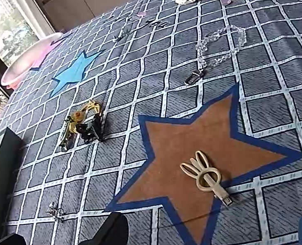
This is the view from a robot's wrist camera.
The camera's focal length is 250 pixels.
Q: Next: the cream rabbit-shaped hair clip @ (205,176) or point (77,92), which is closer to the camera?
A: The cream rabbit-shaped hair clip @ (205,176).
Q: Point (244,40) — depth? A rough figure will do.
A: Approximately 270 mm.
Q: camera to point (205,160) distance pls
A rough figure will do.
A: Approximately 189 mm.
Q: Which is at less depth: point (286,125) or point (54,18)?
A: Point (286,125).
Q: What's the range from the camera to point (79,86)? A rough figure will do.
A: Approximately 387 mm.
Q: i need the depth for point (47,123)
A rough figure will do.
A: Approximately 374 mm.
